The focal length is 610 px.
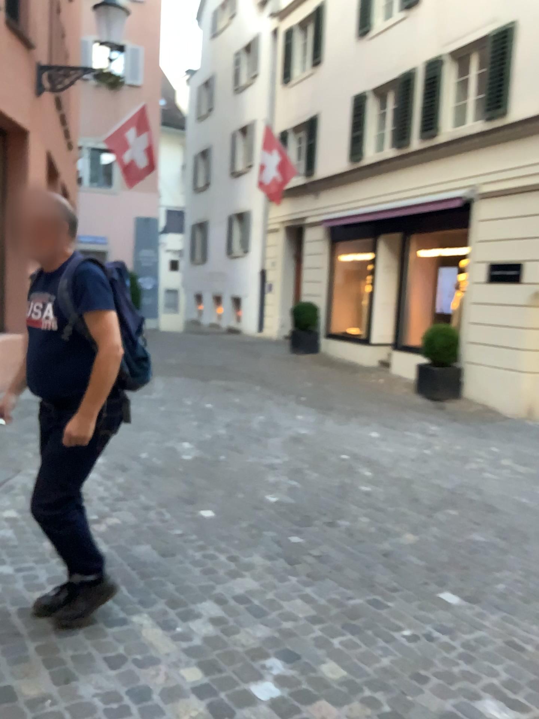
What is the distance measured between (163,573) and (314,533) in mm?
1153

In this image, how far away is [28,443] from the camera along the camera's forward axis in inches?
188

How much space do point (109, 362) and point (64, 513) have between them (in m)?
0.59

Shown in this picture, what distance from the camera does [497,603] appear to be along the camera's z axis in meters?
3.13

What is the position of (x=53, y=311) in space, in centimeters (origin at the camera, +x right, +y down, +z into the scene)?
(-77, -14, 218)

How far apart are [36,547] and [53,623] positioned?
79 cm

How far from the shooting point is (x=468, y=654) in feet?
8.44

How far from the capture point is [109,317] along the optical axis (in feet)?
7.00

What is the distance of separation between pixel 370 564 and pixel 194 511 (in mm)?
1152

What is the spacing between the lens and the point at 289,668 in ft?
7.42

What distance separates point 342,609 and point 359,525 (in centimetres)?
125

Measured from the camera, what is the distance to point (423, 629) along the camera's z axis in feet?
8.98

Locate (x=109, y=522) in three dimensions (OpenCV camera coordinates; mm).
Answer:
(-906, 973, 3465)

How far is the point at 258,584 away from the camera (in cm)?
294

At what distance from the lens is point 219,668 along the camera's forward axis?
220cm

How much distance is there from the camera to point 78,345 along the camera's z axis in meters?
2.17

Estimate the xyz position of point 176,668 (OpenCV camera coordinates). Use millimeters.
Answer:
(-327, 1131, 2170)
